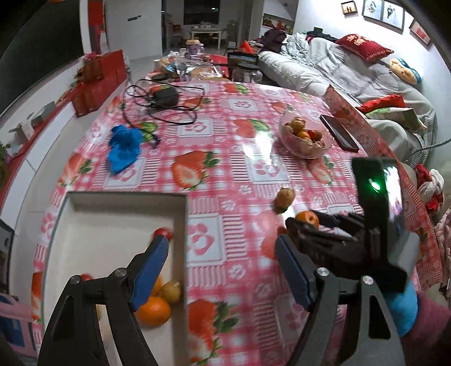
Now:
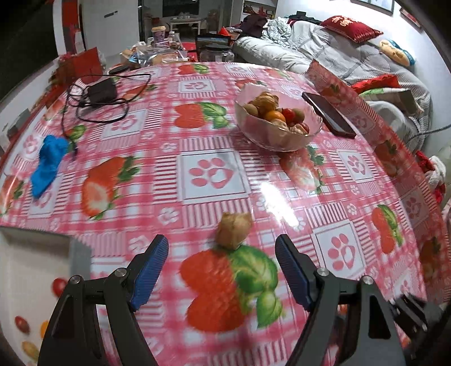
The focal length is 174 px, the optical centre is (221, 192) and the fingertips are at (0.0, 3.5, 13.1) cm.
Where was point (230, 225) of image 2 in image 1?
[285, 193]
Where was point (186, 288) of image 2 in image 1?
[260, 230]
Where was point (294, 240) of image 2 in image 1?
[316, 209]
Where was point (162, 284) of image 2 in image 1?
[245, 228]
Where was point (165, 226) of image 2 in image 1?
[244, 195]
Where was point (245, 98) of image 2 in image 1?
[284, 121]
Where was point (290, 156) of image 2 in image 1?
[312, 161]
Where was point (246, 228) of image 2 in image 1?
[292, 198]
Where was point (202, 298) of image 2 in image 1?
[269, 237]
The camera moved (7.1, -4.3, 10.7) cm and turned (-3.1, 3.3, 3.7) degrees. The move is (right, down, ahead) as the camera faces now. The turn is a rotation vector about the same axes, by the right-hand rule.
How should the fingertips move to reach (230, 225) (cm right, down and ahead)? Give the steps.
Same point in image 1: (285, 193)
Lens distortion: small
Without the rotation = (285, 193) rotated by (3.1, -3.3, -3.7) degrees = (274, 180)
Parallax in y = 180 - 225 = -45 px
Pixels from centre = 180 - 192 = -12 px
Depth = (focal length * move down - pixels from centre * move ahead) / parallax = (174 * (-4.3) - (-12) * 10.7) / (-45) = (-748.2 - (-128.4)) / (-45) = -619.8 / (-45) = 13.8 cm
Right of the camera = (x - centre x) * depth / focal length = (230 - 221) * 13.8 / 174 = 0.7 cm
Down from the camera = (y - centre y) * depth / focal length = (225 - 192) * 13.8 / 174 = 2.6 cm
From the fingertips = (right, down, depth) - fingertips = (0.7, 2.6, 13.8) - (0.0, 3.5, 13.1) = (0.7, -0.9, 0.7) cm
If I closed now, would that point be between the fingertips? maybe
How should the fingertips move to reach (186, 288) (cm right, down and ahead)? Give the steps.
Same point in image 1: (260, 230)
Lens distortion: too large to triangulate
Depth ~ 12.6 cm
Right of the camera ~ -2.9 cm
Down from the camera ~ 7.9 cm
From the fingertips = (right, down, depth) - fingertips = (-2.9, 7.9, 12.6) - (0.0, 3.5, 13.1) = (-2.9, 4.4, -0.5) cm
If I closed now, would that point be between the fingertips? no
